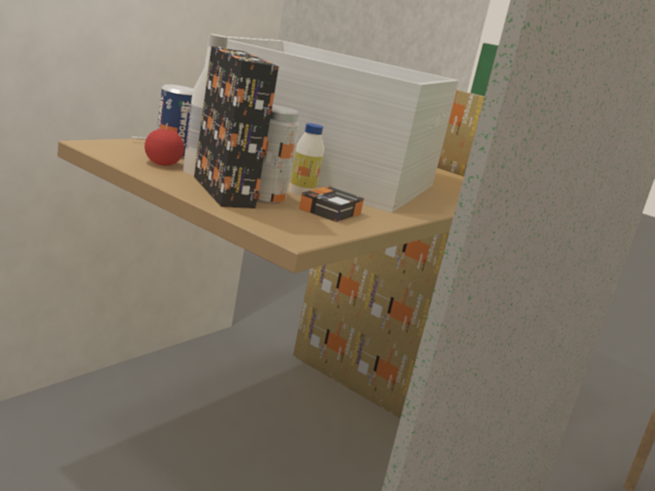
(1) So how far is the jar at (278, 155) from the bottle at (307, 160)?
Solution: Roughly 10.2 centimeters
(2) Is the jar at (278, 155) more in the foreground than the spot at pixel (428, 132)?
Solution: Yes
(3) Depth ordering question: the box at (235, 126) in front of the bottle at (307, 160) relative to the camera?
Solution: Yes
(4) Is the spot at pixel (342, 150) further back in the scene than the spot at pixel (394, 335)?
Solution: No
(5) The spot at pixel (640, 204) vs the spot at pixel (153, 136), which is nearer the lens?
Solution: The spot at pixel (153, 136)
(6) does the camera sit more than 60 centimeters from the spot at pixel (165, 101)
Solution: Yes
